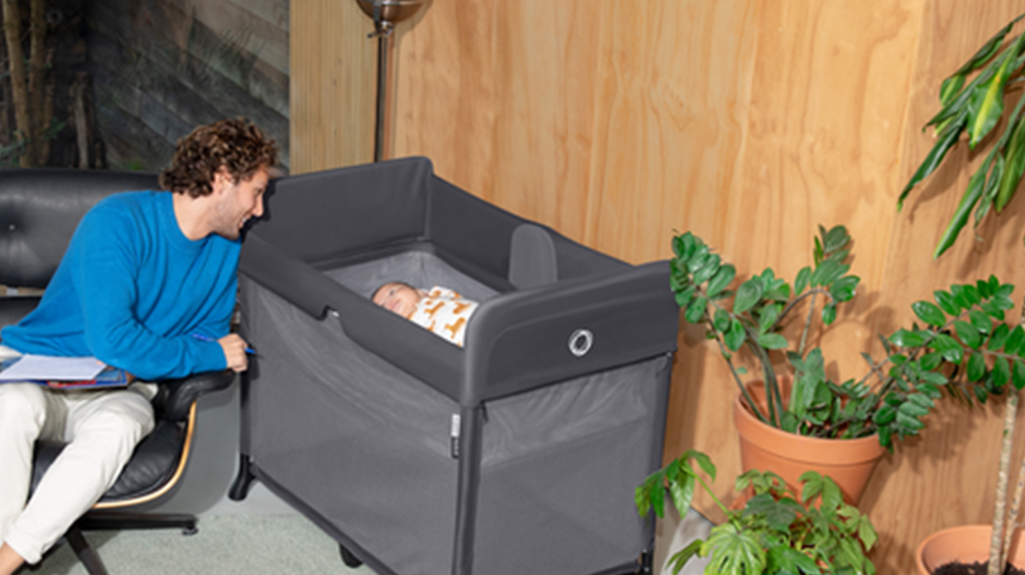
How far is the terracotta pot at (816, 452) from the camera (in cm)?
293.8
